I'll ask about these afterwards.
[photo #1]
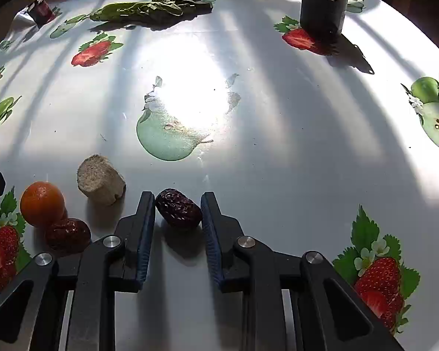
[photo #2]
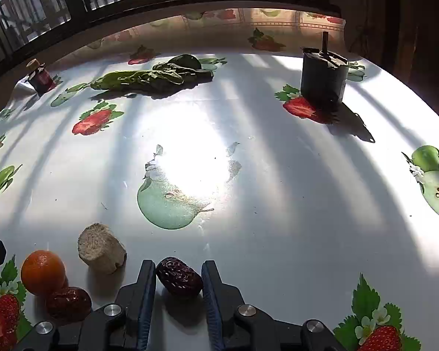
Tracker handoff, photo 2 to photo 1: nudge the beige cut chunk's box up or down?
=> up
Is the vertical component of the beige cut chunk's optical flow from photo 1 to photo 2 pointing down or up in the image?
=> down
